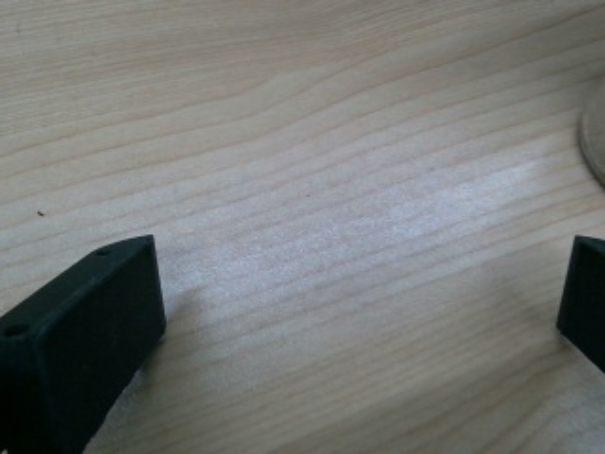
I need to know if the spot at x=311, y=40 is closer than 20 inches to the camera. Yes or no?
Yes.

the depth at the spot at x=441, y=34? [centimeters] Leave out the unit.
18.7

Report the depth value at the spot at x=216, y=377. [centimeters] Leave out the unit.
12.3

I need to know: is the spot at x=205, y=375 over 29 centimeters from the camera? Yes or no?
No.

